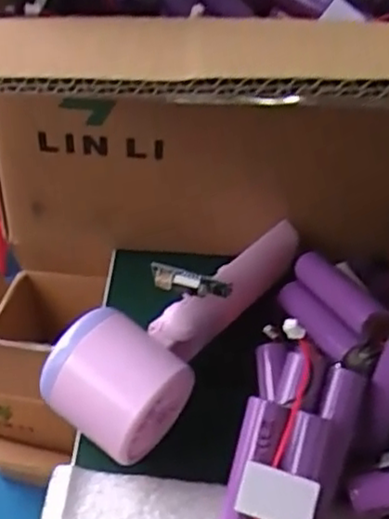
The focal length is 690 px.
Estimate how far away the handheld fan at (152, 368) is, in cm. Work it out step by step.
Edges: (287, 220), (102, 451)
True size ≈ 15.3 cm
Apparent size = √((287 − 102)² + (451 − 220)²) = 296 px
Distance from the camera = focal length × true size ÷ apparent size = 690 × 15.3 ÷ 296 = 35.7 cm
